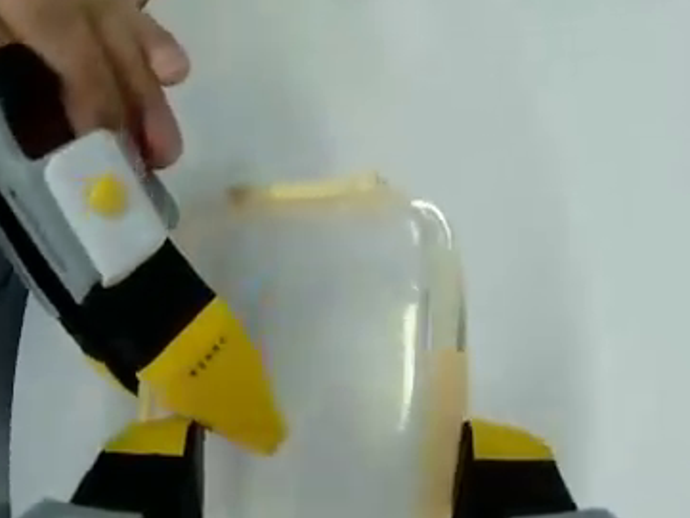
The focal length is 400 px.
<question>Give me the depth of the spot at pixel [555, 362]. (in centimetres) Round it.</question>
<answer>Approximately 17 cm</answer>
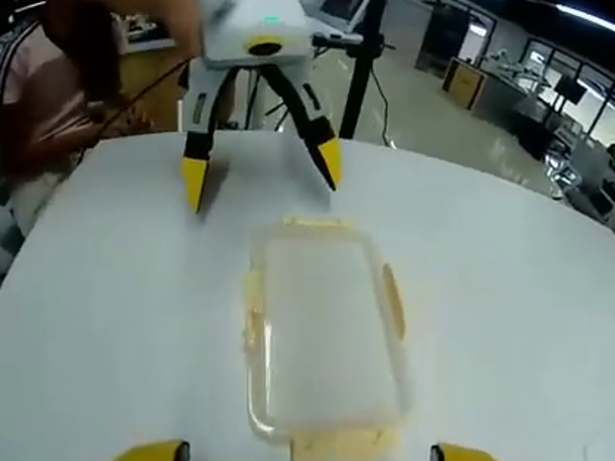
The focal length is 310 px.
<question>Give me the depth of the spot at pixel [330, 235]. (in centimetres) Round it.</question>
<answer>Approximately 29 cm</answer>
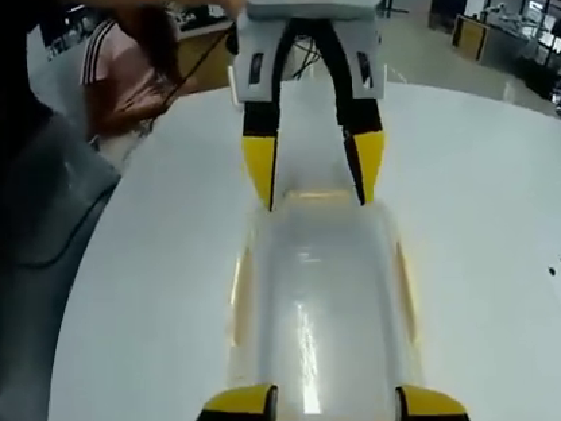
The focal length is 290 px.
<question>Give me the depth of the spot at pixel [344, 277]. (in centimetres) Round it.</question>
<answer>Approximately 25 cm</answer>
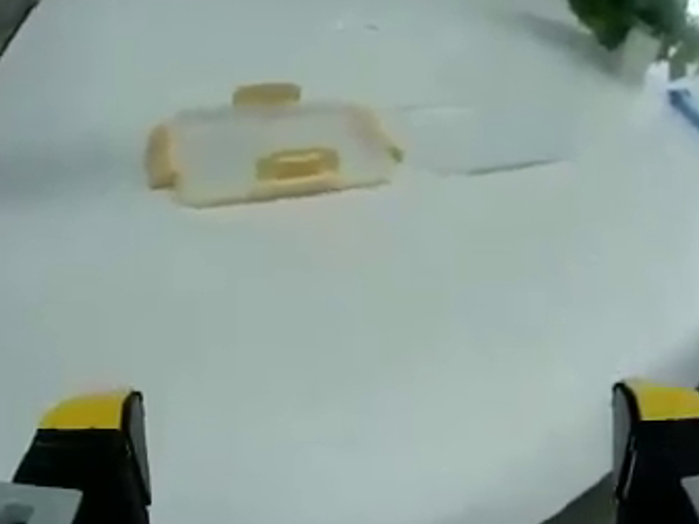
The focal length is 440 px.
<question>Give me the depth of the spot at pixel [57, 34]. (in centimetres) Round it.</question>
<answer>Approximately 40 cm</answer>
